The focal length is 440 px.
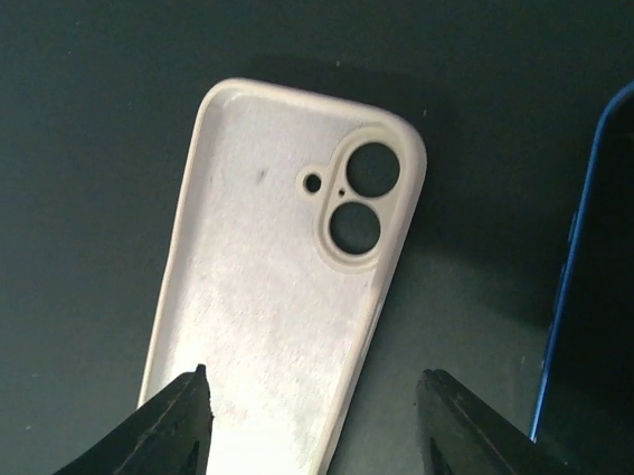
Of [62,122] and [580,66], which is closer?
[580,66]

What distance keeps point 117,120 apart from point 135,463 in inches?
5.94

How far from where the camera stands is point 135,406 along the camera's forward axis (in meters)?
0.184

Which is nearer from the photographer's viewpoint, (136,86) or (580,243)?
(580,243)

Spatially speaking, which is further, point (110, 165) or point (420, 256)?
point (110, 165)

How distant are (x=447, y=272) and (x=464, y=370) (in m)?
0.027

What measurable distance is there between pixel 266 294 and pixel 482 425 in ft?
0.282

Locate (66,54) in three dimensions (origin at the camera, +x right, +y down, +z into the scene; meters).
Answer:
(-0.112, -0.082, 0.190)

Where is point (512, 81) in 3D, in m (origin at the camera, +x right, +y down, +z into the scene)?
(0.048, -0.039, 0.109)

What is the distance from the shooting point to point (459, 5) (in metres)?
0.114

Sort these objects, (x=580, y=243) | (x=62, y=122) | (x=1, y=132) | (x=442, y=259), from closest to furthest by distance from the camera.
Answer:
(x=580, y=243) < (x=442, y=259) < (x=62, y=122) < (x=1, y=132)

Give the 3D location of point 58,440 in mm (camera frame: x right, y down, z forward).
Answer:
(-131, 103, 214)

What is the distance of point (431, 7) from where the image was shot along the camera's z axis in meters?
0.117

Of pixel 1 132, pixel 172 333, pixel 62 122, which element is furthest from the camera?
pixel 1 132

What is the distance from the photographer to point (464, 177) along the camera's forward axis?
0.380 feet

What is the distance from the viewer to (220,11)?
0.149 meters

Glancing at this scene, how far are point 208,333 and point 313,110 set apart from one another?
0.284 ft

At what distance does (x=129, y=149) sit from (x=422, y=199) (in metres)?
0.121

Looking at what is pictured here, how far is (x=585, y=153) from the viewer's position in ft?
0.339

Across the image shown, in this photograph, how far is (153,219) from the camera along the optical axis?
171mm

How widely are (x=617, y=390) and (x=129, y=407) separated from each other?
6.98 inches

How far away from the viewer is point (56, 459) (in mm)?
216

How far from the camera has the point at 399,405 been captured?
128 mm
